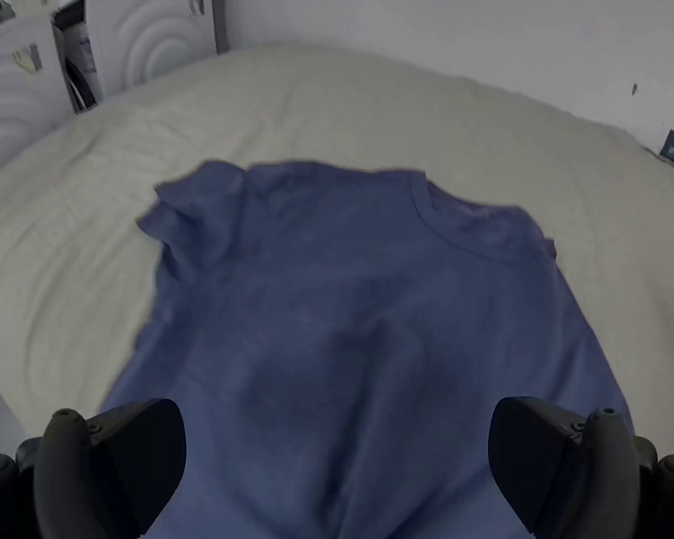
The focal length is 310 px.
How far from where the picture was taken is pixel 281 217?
28.9cm

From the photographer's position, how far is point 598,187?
392mm

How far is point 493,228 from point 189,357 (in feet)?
1.005

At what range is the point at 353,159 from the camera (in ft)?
1.215

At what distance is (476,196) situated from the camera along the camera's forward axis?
0.335 meters

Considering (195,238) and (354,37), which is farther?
(354,37)

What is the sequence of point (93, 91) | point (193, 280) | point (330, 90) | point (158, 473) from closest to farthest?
point (158, 473) < point (193, 280) < point (330, 90) < point (93, 91)

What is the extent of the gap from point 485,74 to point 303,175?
916 millimetres

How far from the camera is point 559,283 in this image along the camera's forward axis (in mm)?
258

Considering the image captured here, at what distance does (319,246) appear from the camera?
27.6cm

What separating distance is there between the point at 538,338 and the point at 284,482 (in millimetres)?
220

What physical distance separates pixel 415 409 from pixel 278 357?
97mm

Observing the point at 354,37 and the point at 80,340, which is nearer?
the point at 80,340

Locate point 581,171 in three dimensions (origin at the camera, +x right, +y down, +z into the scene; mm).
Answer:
(431, -167, 418)

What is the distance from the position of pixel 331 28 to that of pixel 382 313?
1.132 metres

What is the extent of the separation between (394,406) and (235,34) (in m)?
1.455

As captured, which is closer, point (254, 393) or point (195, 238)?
point (254, 393)

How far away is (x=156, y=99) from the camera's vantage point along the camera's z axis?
52.0 centimetres

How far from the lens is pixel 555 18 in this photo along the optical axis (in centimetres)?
58.8

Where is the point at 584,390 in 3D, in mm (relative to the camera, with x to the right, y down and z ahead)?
(201, 102, 189)

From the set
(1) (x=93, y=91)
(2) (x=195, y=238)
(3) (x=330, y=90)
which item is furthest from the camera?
(1) (x=93, y=91)

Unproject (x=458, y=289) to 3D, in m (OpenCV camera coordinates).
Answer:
(0.103, 0.018, 0.250)

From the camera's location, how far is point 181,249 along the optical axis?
0.792 feet
